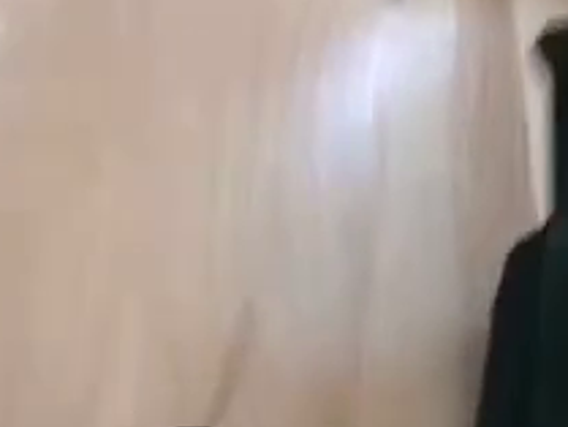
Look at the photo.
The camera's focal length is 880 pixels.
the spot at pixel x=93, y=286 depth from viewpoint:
0.166 meters
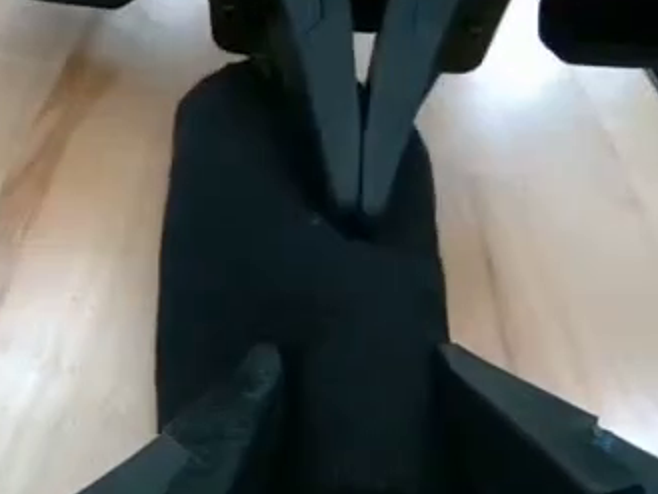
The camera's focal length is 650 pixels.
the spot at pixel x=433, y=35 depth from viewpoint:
0.137 meters
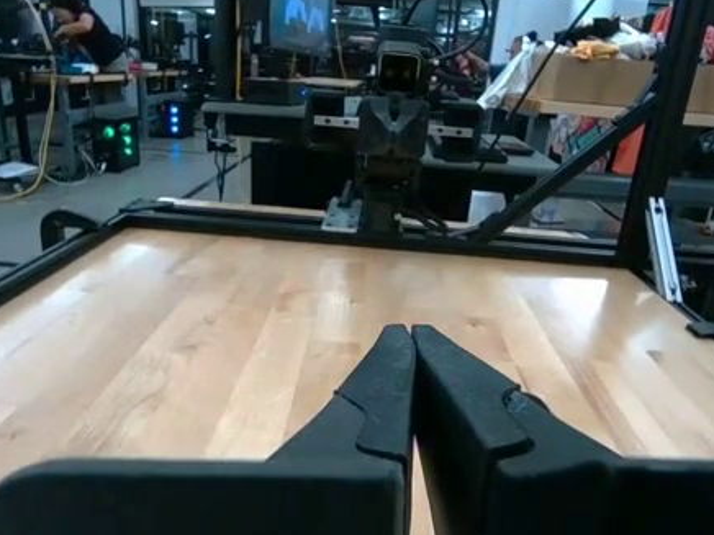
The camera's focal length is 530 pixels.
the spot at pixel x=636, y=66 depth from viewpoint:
1.978 meters
